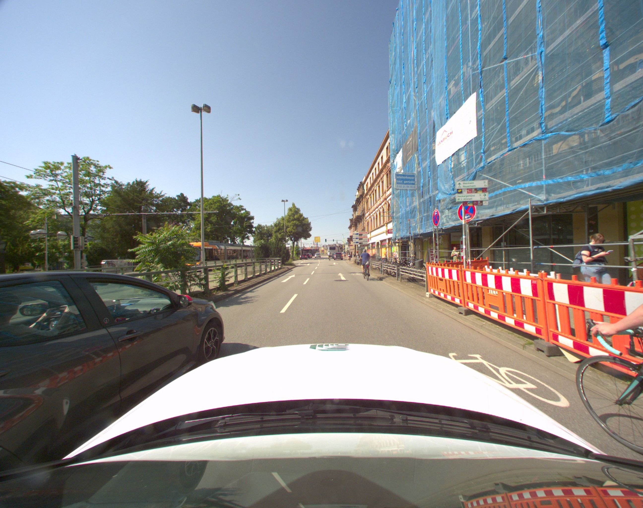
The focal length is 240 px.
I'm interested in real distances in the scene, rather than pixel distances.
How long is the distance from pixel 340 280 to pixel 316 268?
11.1m

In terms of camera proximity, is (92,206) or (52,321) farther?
(92,206)

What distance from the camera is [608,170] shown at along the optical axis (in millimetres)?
5163

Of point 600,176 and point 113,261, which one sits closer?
point 600,176

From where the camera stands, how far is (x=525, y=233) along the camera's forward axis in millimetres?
8615

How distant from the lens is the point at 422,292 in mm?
8600

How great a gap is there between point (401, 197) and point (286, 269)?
42.0 ft

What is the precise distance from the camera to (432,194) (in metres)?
13.5

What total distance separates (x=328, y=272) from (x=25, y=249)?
143 feet

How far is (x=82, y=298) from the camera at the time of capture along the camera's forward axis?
6.18ft

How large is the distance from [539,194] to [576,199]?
0.80 m

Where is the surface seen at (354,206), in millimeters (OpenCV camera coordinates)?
(7888, -12572, 65982)

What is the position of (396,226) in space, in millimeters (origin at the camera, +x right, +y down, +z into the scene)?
(6284, -2279, 21471)

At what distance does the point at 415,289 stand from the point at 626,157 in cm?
608

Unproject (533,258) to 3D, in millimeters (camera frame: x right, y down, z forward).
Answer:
(5791, 150, 6719)

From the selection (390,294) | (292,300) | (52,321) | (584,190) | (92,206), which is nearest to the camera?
(52,321)

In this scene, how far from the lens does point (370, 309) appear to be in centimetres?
679

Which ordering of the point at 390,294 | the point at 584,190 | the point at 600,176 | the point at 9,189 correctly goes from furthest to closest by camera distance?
the point at 9,189 > the point at 390,294 > the point at 584,190 > the point at 600,176

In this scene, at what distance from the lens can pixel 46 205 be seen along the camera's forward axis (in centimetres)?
4128

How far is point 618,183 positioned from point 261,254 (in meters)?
29.6

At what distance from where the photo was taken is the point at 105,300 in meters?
2.06

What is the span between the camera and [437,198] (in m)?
12.7

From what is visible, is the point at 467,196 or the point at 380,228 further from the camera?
the point at 380,228
